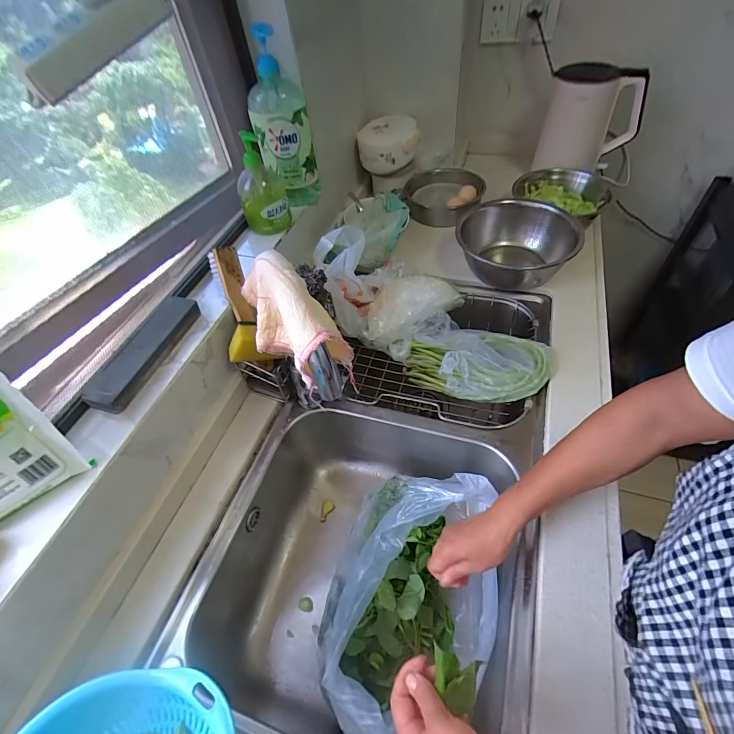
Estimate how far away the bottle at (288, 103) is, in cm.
75.0
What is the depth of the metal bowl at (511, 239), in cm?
83.1
